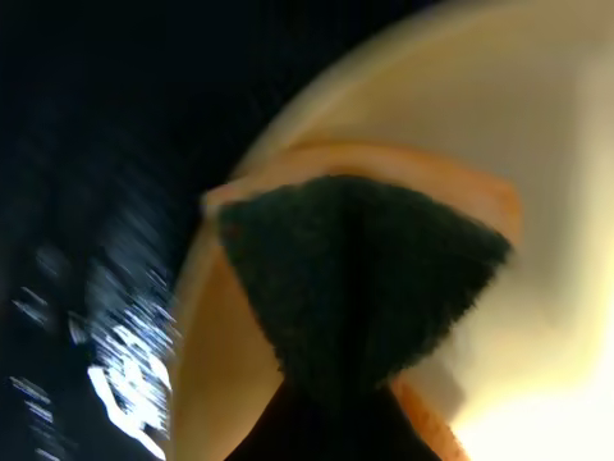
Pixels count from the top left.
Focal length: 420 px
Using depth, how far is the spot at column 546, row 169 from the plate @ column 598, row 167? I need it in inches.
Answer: 0.5in
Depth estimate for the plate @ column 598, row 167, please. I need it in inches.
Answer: 3.8in
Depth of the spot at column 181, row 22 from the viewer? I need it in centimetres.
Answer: 9.0cm
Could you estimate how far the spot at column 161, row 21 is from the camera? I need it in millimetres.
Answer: 89mm
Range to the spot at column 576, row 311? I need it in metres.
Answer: 0.104m
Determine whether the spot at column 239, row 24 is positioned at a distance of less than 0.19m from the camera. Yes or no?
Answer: Yes
